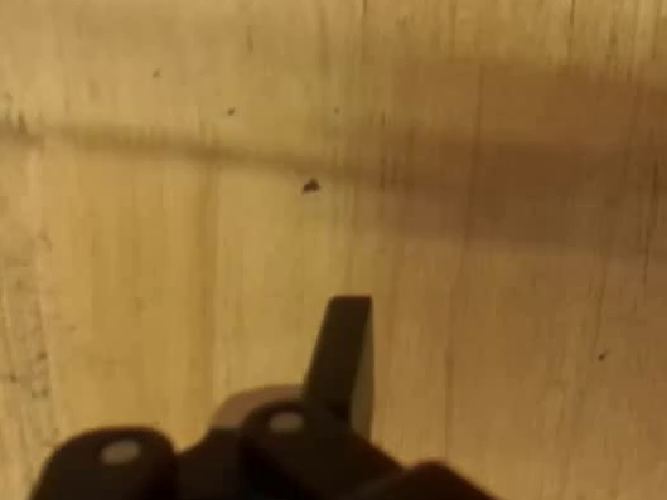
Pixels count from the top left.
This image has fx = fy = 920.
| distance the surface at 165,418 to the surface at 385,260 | 8.1 centimetres |
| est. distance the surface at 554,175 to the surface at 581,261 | 2.6 centimetres |
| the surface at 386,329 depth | 25.8 centimetres |
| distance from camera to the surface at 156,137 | 24.1 centimetres |
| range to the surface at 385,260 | 24.9 centimetres |
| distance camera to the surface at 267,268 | 25.4 centimetres |
